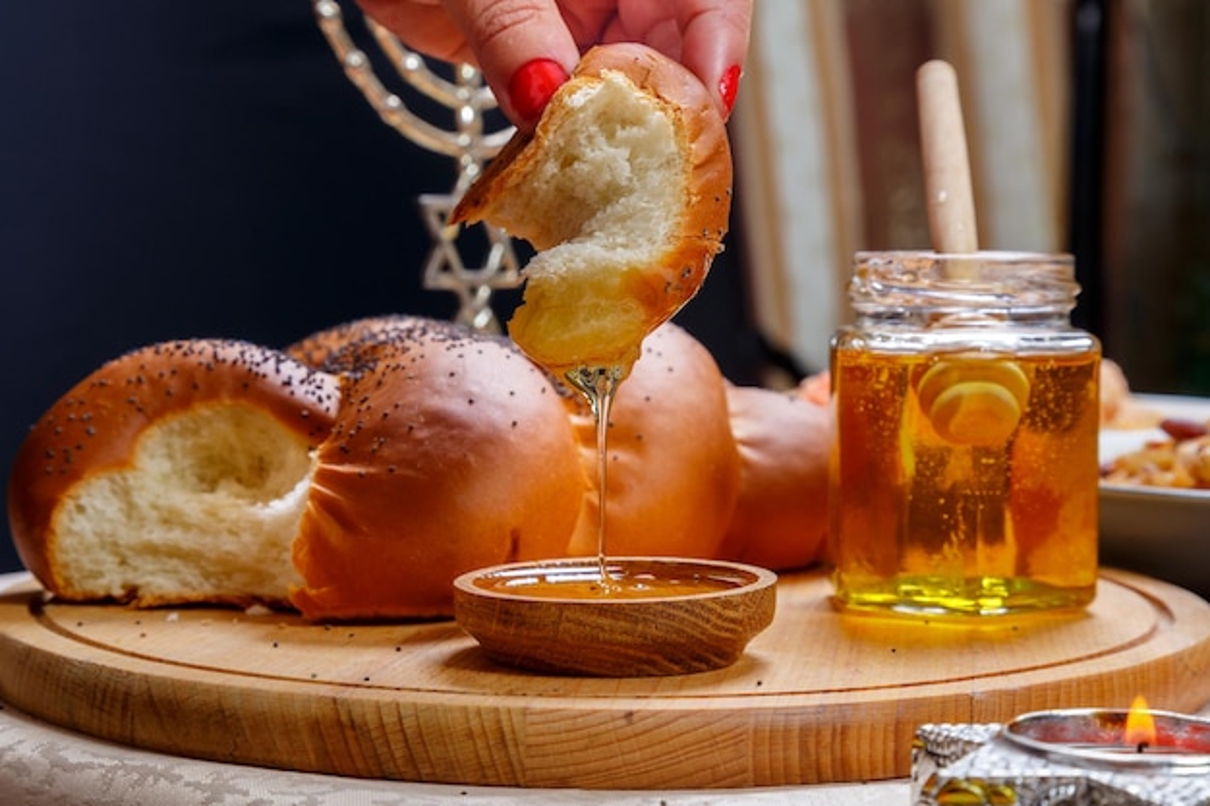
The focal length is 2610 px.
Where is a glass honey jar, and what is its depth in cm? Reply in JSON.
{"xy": [965, 437], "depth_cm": 74.5}
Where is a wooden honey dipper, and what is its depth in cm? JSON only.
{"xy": [955, 230], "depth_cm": 77.5}
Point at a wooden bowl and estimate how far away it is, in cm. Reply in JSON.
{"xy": [617, 615], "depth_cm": 66.1}
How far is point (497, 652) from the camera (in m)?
0.68
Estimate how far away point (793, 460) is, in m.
0.84
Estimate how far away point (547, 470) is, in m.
0.76
